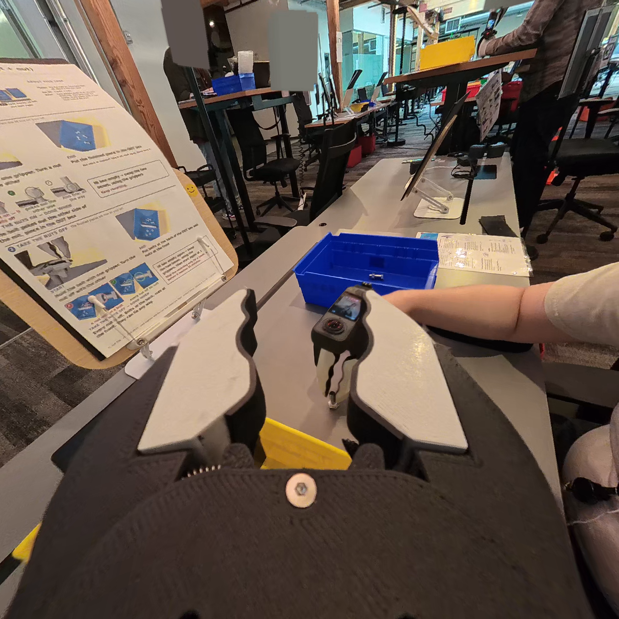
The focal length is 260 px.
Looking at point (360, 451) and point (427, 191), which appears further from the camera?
point (427, 191)

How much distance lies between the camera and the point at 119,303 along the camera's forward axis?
40.8cm

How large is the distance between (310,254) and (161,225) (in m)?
0.326

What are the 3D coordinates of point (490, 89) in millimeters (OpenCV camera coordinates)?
(1534, -1864, 2201)

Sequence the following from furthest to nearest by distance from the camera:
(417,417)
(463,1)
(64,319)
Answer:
(463,1) > (64,319) > (417,417)

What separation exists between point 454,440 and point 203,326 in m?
0.088

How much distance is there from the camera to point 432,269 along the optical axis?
61.8cm

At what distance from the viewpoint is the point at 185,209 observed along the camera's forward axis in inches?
19.65

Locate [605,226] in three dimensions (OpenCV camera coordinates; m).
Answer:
(2.154, -0.604, 1.889)

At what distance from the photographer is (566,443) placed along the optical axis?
447mm

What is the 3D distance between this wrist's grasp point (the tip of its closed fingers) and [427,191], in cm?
134.7

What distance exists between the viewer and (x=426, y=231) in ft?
3.068

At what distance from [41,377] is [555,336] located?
2.433 meters

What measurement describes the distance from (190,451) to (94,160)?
0.527 metres

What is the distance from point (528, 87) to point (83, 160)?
7.886 ft

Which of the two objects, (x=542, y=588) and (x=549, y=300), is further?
(x=549, y=300)

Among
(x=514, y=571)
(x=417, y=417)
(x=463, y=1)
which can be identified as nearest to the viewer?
(x=514, y=571)

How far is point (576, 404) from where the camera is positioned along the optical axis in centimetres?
54.0

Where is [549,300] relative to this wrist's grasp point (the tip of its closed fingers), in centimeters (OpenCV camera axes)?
(36.2, -0.4, 24.7)

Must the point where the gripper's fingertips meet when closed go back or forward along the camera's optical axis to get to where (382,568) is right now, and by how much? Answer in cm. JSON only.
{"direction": "back", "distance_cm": 10.3}

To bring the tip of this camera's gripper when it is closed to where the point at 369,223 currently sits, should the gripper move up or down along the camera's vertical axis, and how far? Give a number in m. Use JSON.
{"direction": "up", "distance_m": 0.340}

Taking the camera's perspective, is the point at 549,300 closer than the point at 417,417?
No

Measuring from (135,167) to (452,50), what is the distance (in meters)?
1.945

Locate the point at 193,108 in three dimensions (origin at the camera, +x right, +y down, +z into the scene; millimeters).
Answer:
(-1027, -1783, 2307)

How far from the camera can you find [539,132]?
1.664 m

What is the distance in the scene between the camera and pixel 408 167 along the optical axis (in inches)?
63.76

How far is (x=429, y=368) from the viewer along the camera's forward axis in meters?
0.081
